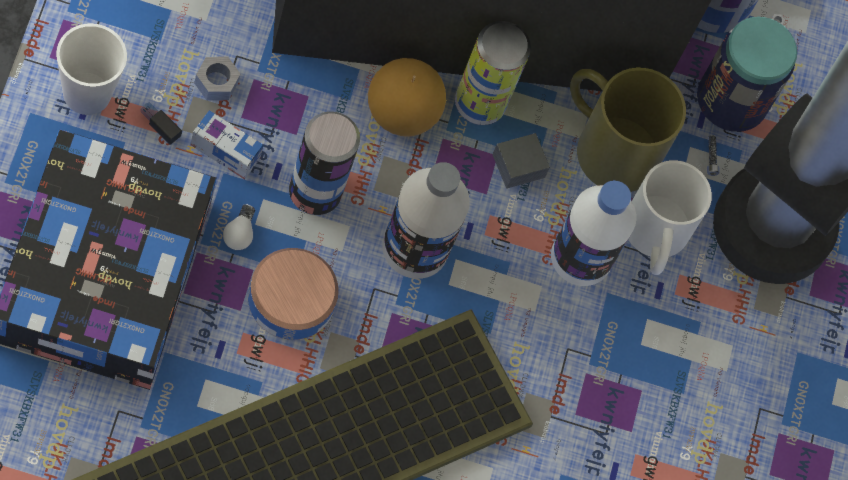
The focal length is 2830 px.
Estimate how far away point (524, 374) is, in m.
2.760
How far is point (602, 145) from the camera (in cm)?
278.9
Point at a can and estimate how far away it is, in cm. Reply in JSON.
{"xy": [324, 163], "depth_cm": 267.6}
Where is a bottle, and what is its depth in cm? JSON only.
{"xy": [426, 221], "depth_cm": 266.8}
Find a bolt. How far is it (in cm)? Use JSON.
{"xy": [712, 157], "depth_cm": 287.7}
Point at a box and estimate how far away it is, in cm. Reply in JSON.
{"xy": [103, 259], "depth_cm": 266.9}
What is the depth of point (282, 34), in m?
2.815
